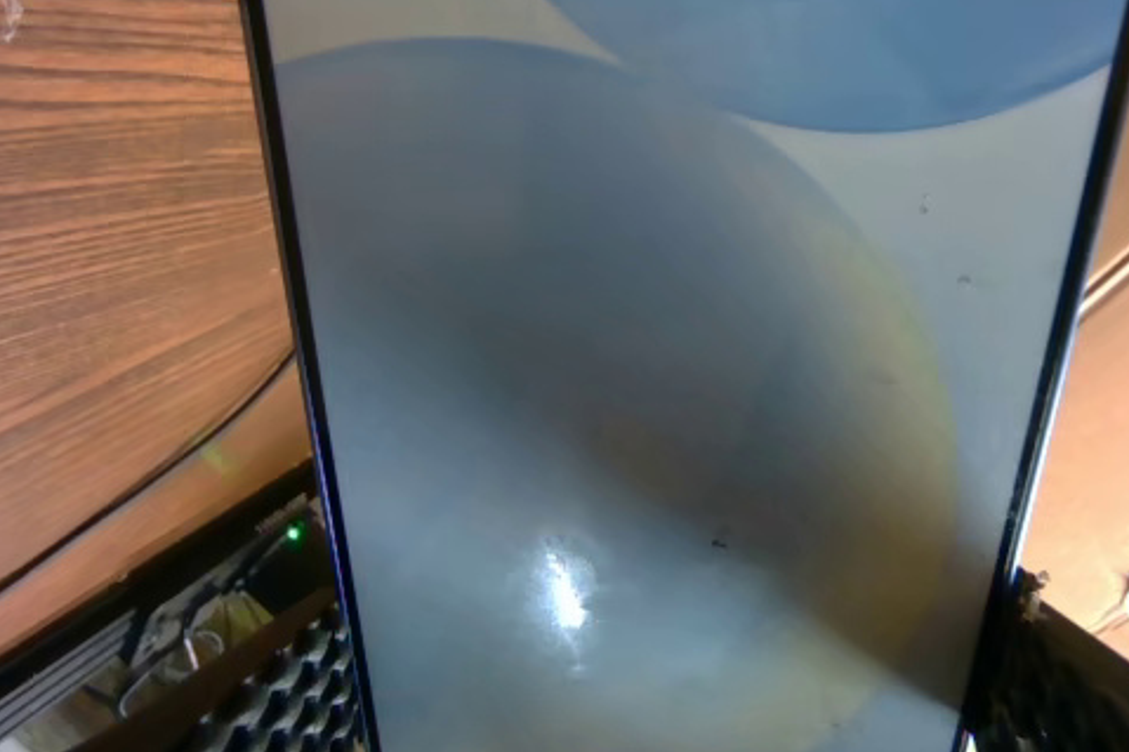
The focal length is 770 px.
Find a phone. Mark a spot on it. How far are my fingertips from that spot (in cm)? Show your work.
Where the fingertips would meet: at (630, 628), depth ≈ 9.5 cm
Phone: at (691, 166), depth ≈ 6.8 cm
Forward = object depth − fingertip depth = 6.8 − 9.5 = -2.7 cm
Right of the fingertips ≈ 0.6 cm
Down from the fingertips ≈ -5.1 cm
Distance = √(forward² + right² + down²) = √((-2.7)² + 0.6² + (-5.1)²) = 5.8 cm
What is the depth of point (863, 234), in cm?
7.0
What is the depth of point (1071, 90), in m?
0.065
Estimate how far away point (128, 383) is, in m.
0.305
